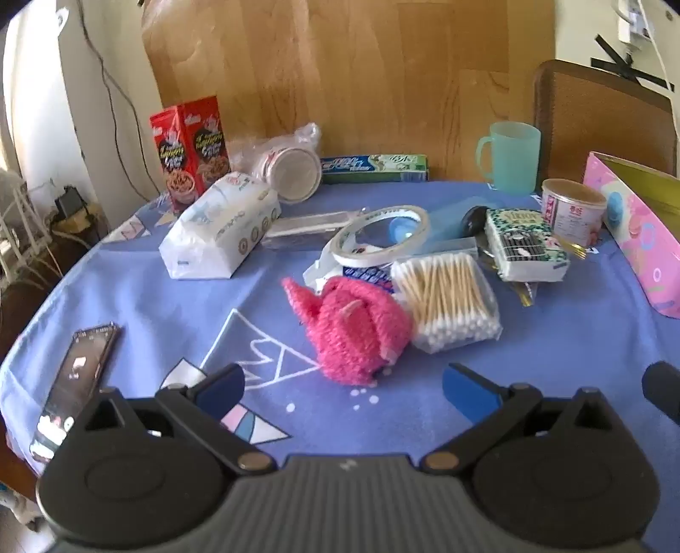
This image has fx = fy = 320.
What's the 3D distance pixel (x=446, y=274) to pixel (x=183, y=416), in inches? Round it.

Roughly 8 inches.

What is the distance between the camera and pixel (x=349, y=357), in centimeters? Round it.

Roughly 18 centimeters.

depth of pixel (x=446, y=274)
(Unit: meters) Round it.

Roughly 0.22 meters.

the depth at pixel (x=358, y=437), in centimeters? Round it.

Roughly 17 centimeters.

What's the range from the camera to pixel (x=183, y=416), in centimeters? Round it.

Roughly 7 centimeters.

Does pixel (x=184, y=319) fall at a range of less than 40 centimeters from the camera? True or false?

True.

